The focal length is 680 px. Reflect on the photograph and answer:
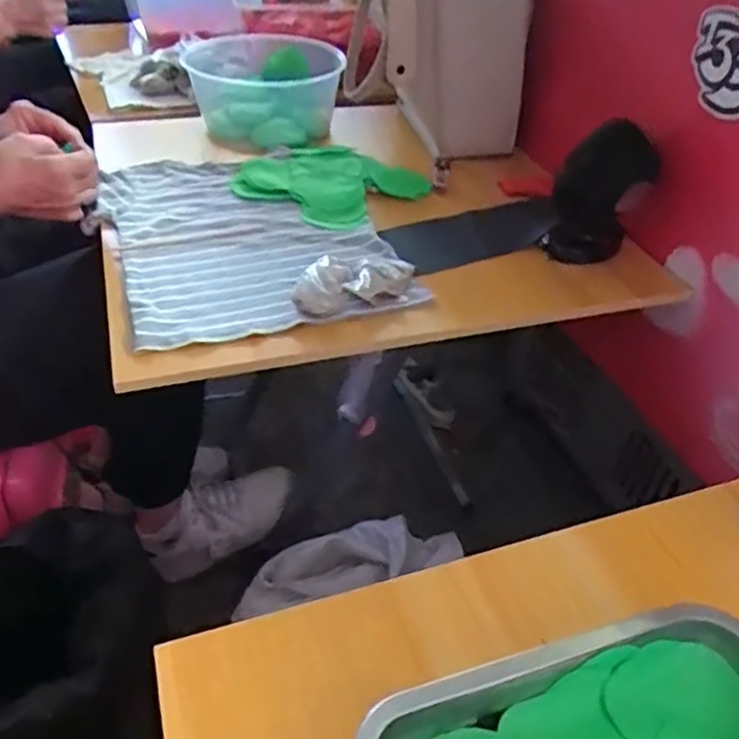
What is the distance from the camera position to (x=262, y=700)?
43.0cm

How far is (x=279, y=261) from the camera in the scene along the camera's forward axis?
769 mm

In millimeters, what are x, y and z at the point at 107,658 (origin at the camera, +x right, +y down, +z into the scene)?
(-239, 264, 624)

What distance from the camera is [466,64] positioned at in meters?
1.22

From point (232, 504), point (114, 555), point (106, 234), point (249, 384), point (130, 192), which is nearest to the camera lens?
point (114, 555)

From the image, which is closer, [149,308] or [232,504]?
[149,308]

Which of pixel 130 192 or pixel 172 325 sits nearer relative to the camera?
pixel 172 325

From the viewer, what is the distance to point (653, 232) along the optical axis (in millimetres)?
866

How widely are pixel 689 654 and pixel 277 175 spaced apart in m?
0.80

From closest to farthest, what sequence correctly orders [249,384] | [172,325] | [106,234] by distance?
1. [172,325]
2. [106,234]
3. [249,384]

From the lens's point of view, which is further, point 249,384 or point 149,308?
point 249,384

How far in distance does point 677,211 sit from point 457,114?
56.3cm

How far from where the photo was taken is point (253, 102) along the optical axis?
3.902 feet

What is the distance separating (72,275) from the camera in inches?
33.09

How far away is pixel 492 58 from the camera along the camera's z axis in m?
1.22

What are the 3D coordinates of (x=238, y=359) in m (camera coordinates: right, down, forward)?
(-0.120, -0.010, 0.627)

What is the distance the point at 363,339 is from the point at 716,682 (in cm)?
39.3

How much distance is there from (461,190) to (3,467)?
2.400 ft

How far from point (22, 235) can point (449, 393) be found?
0.87m

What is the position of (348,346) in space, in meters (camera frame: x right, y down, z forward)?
(-0.021, -0.022, 0.655)

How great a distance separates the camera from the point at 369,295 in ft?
2.29

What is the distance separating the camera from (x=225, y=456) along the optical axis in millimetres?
1251

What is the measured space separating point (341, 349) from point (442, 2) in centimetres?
79.4
